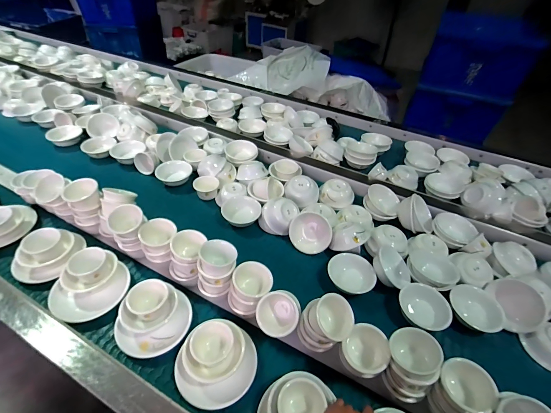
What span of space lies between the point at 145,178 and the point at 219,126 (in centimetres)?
38.2

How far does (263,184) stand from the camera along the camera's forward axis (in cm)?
87.7

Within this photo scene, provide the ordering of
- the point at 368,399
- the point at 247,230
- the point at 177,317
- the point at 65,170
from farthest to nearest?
the point at 65,170 > the point at 247,230 > the point at 177,317 > the point at 368,399

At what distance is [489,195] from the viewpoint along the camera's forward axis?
864mm

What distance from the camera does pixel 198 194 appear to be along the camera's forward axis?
0.885m

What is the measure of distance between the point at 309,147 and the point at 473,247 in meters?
0.612

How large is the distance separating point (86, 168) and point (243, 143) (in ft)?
1.740

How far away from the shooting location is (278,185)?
92.8 cm

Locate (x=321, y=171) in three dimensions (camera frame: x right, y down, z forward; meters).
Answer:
(0.159, -0.122, 1.001)

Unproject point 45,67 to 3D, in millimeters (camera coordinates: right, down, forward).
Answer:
(-1158, -698, 1458)

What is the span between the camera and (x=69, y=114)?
112.1 centimetres

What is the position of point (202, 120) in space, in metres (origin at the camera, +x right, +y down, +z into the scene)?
(-0.308, -0.361, 1.220)

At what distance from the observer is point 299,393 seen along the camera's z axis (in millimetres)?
515

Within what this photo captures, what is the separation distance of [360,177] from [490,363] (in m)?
0.586

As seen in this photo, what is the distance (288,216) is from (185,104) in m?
0.823

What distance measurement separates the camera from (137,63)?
5.139 ft

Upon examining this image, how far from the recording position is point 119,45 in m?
2.161

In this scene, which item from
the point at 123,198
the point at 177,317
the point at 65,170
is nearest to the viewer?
the point at 177,317

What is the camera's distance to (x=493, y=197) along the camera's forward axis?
866mm

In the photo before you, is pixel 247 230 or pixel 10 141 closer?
pixel 247 230

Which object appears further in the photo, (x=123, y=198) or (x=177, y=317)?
(x=123, y=198)

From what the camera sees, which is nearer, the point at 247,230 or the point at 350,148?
the point at 247,230

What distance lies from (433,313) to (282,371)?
0.359m
